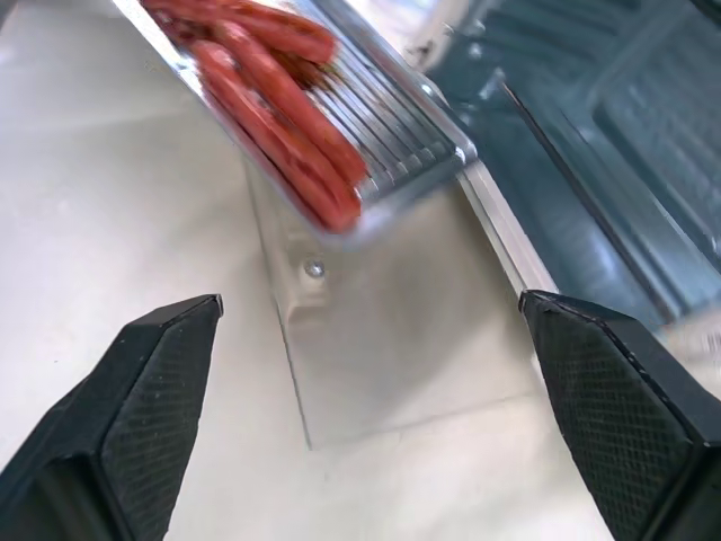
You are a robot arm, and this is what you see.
| range to the spot at pixel (323, 160) | 17 cm |
| camera proximity the spot at pixel (184, 306) vs the spot at pixel (134, 402) | The spot at pixel (134, 402) |
| the spot at pixel (404, 445) distance to camera | 20 cm |
